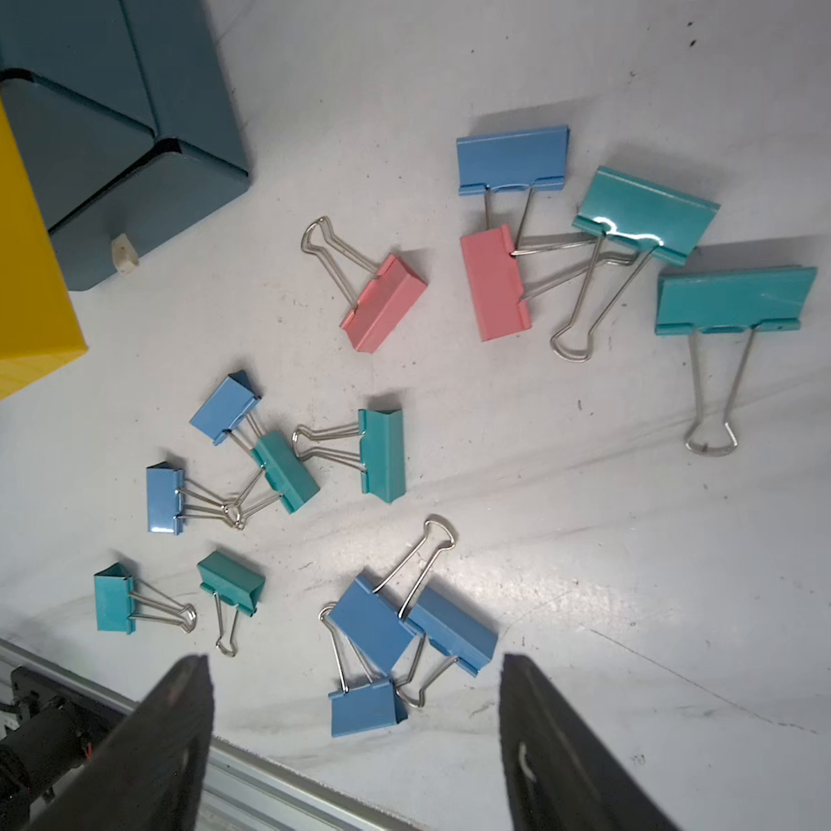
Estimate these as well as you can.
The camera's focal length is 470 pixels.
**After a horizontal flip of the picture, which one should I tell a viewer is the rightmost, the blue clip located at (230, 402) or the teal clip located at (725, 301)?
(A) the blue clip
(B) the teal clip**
A

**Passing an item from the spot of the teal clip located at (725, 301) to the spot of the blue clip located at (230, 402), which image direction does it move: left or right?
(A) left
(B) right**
A

